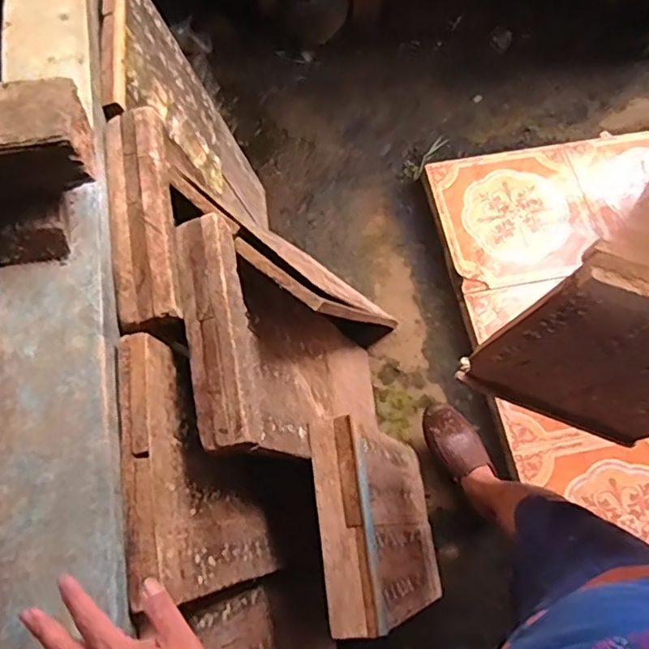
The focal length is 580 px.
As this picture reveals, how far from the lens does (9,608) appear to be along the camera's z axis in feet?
1.751

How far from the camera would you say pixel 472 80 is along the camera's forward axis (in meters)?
1.787

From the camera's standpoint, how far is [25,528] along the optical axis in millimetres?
565

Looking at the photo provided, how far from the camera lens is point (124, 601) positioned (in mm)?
571

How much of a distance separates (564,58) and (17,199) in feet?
5.611

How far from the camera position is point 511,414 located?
135.1cm

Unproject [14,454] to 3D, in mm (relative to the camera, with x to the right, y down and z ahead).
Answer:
(-314, 132, 590)

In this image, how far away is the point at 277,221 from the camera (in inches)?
56.32

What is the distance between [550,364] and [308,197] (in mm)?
772

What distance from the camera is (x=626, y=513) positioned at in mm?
1262

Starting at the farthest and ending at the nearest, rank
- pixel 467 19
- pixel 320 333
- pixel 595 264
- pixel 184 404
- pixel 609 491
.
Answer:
pixel 467 19, pixel 609 491, pixel 320 333, pixel 184 404, pixel 595 264

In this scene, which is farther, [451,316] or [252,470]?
[451,316]

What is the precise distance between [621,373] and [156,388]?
62.1 cm

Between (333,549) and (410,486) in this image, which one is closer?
(333,549)

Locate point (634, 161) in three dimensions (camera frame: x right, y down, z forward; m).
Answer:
(0.856, -0.451, 1.608)

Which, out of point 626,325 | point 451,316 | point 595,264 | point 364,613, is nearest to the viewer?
point 595,264

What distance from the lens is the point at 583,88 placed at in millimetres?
1800

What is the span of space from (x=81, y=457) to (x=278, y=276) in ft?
1.040

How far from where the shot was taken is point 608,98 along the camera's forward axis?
1.774 metres

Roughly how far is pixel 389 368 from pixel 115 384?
0.892m

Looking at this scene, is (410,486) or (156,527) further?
(410,486)

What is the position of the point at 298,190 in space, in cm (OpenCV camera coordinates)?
(-6.2, -32.8, 142.4)

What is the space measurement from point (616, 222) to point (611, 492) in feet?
2.313
